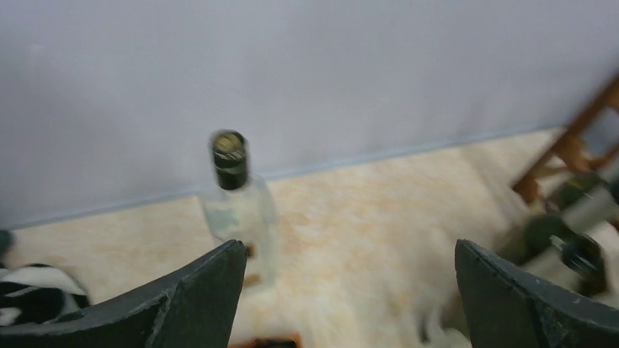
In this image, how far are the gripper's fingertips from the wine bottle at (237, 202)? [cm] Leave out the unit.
20.9
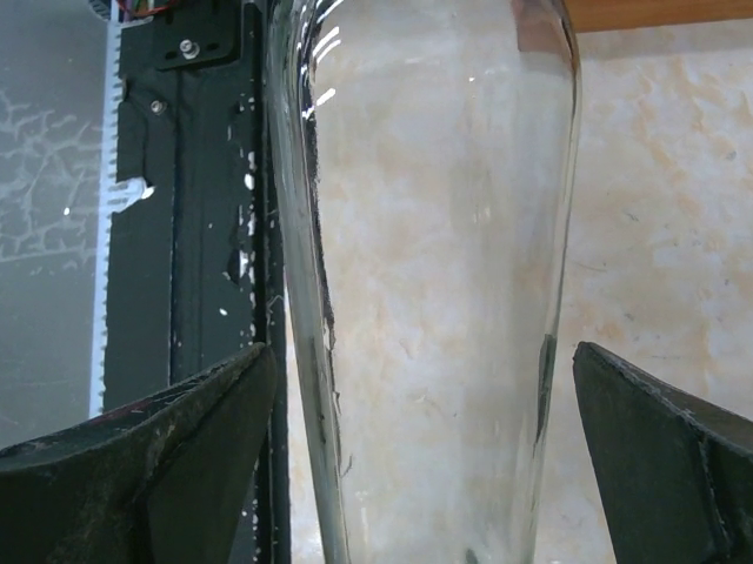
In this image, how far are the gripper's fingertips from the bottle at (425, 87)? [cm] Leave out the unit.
25.3
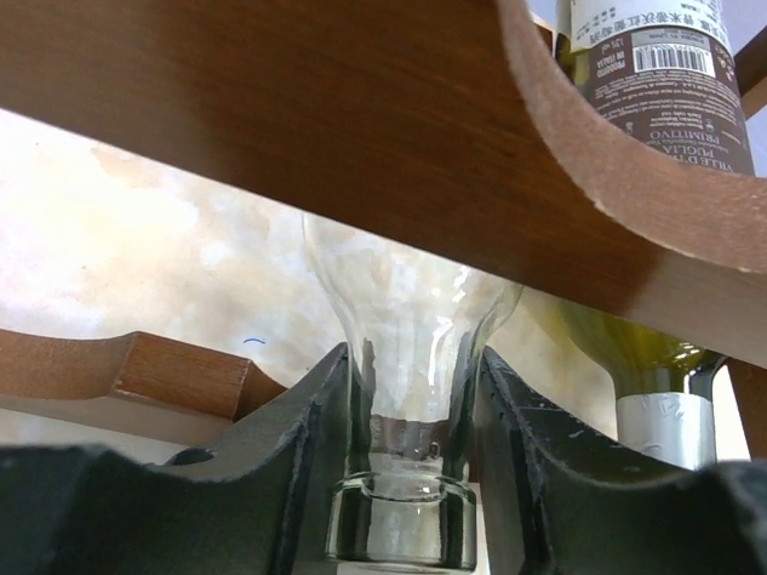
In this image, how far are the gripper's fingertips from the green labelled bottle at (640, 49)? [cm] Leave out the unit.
15.2
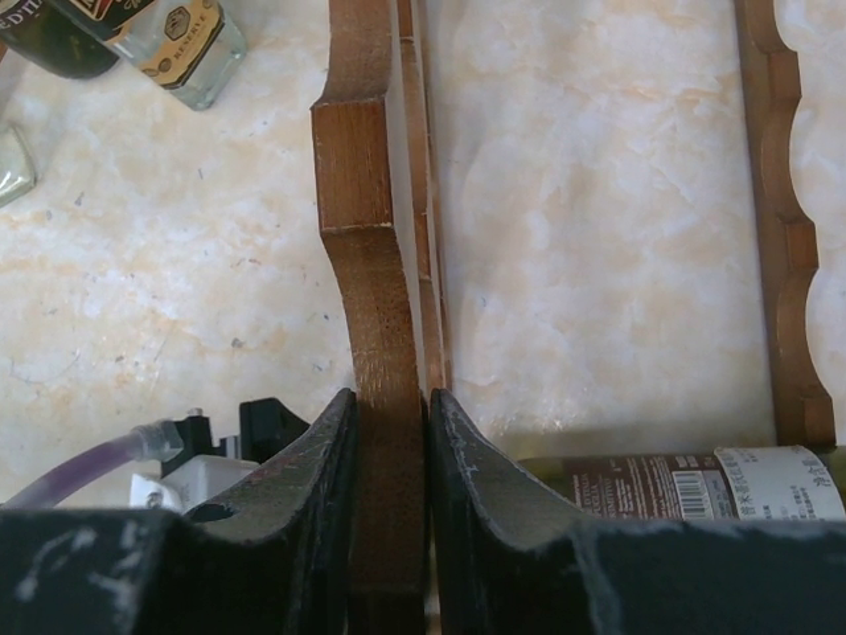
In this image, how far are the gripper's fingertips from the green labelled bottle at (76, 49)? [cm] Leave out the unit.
36.5
